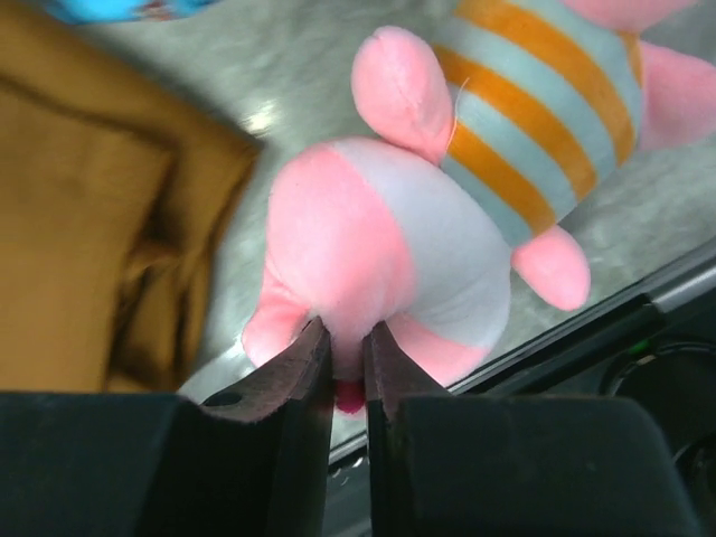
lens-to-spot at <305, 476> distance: 8.1 cm
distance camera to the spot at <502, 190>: 14.2 cm
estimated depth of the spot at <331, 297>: 12.1 cm
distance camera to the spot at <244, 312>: 24.6 cm
